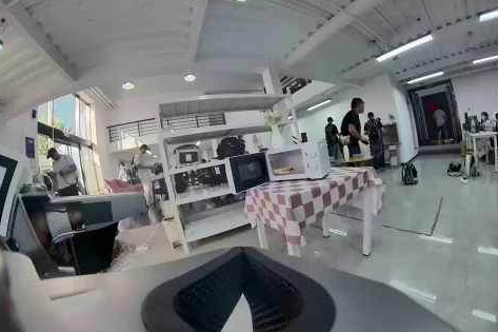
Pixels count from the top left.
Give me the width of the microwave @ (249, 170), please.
Looks like 23.4 cm.
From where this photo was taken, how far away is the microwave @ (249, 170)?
Around 111.2 cm.
